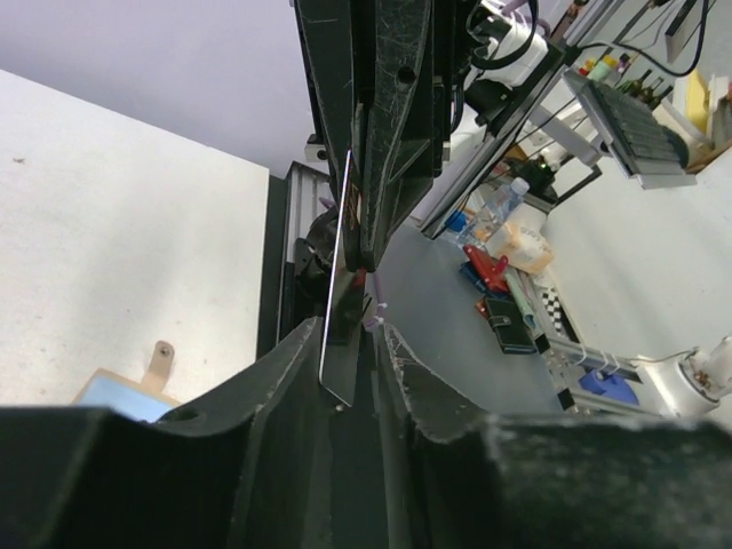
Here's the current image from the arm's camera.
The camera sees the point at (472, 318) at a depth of 32 in.
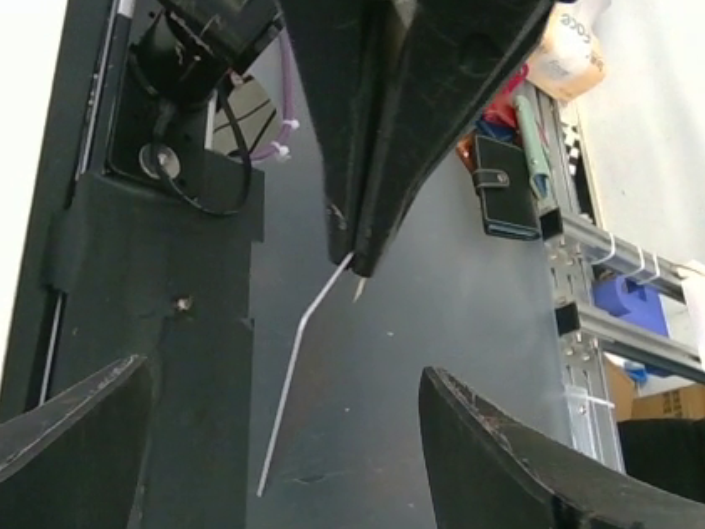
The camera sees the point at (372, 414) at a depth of 20 in.
